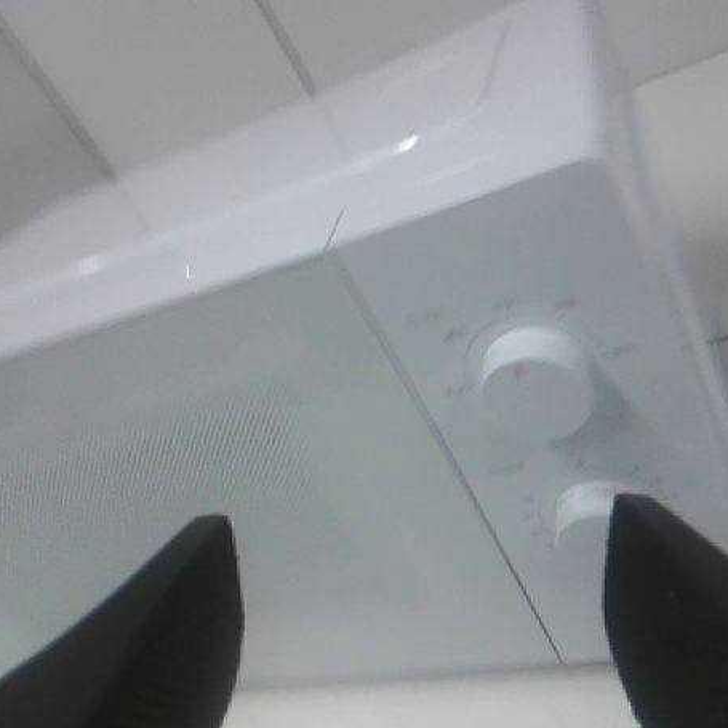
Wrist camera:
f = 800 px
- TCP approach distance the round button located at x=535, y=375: 13 centimetres
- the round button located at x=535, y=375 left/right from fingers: 4 centimetres right
